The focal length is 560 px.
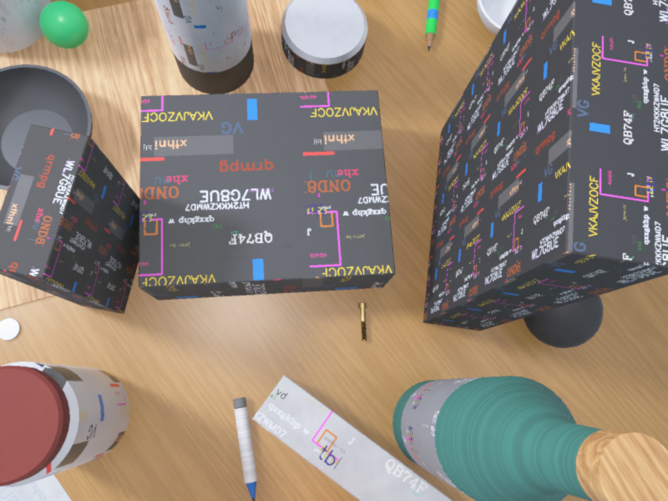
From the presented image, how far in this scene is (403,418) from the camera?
448 millimetres

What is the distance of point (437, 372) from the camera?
508mm

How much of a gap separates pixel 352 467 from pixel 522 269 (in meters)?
0.24

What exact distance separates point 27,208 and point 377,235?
10.02 inches

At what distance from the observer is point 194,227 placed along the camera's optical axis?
1.484ft

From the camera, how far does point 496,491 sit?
0.29 meters

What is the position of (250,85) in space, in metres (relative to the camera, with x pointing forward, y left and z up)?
(0.560, 0.084, 0.165)

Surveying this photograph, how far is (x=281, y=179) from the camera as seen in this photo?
468 mm

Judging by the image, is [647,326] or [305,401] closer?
[305,401]

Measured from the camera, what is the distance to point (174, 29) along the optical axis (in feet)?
1.52

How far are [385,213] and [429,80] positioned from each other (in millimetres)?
191

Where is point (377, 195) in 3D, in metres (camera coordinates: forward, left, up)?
(0.470, -0.036, 0.046)

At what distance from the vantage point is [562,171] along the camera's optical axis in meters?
0.26

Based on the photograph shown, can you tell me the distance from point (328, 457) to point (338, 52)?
1.205 ft

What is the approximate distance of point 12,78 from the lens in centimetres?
51.5

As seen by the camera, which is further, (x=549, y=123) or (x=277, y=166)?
(x=277, y=166)

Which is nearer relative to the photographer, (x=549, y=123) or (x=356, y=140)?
(x=549, y=123)
